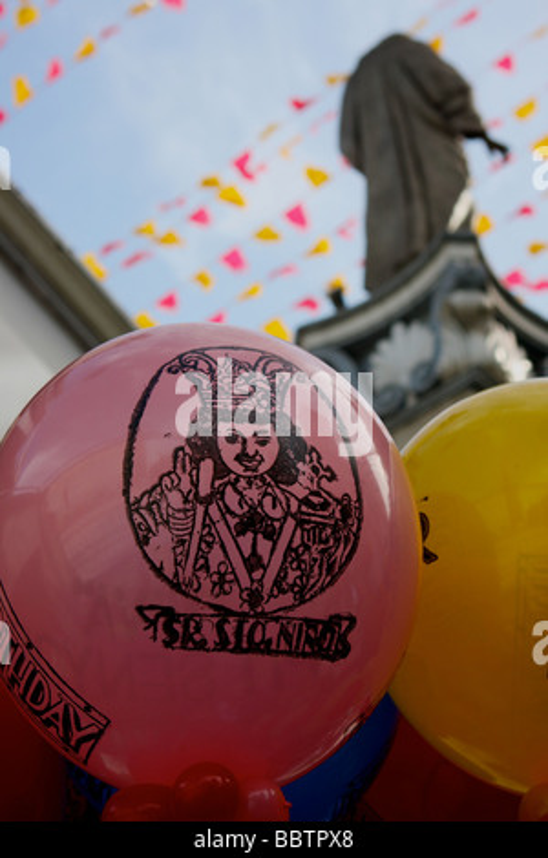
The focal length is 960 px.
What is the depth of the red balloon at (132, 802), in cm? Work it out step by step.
Edge pixels: (102, 810), (172, 808)
Actual size ≈ 9.5 cm
Size in the image = √((172 − 102)² + (810 − 808)²) = 70 px
Distance from the camera = focal length × actual size ÷ size in the image = 960 × 9.5 ÷ 70 = 130.3 cm
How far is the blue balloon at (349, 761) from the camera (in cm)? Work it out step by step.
Edge pixels: (290, 818), (397, 721)
Actual size ≈ 25.7 cm
Size in the image = √((397 − 290)² + (818 − 721)²) = 144 px
Distance from the camera = focal length × actual size ÷ size in the image = 960 × 25.7 ÷ 144 = 171.3 cm
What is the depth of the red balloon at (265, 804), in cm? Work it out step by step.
Edge pixels: (242, 806), (289, 806)
Actual size ≈ 6.5 cm
Size in the image = 289 − 242 = 47 px
Distance from the camera = focal length × actual size ÷ size in the image = 960 × 6.5 ÷ 47 = 132.8 cm
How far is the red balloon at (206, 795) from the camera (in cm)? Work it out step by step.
Edge pixels: (172, 792), (240, 792)
Actual size ≈ 9.1 cm
Size in the image = 240 − 172 = 68 px
Distance from the camera = focal length × actual size ÷ size in the image = 960 × 9.1 ÷ 68 = 128.5 cm
